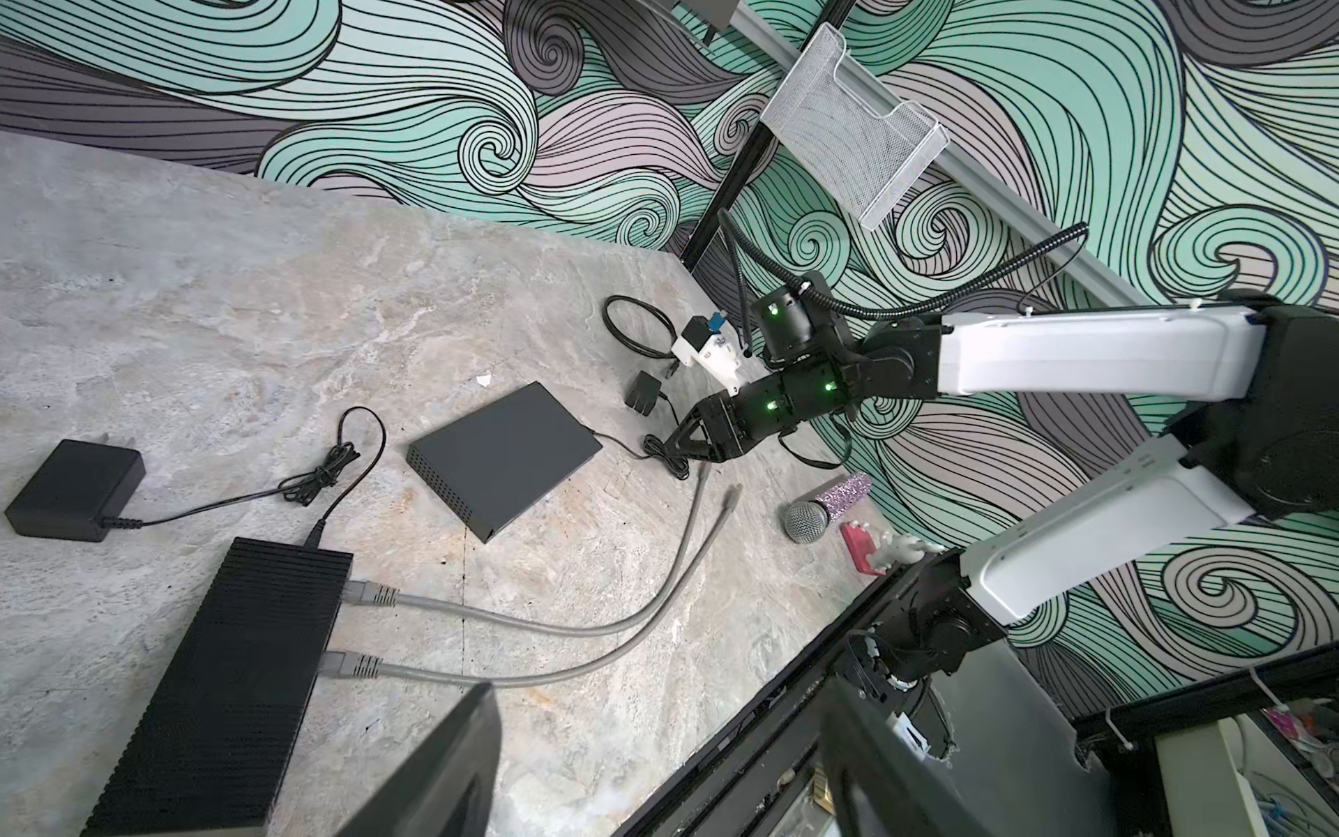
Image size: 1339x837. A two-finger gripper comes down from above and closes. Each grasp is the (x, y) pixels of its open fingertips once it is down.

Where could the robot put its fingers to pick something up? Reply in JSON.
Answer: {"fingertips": [[278, 512], [363, 447]]}

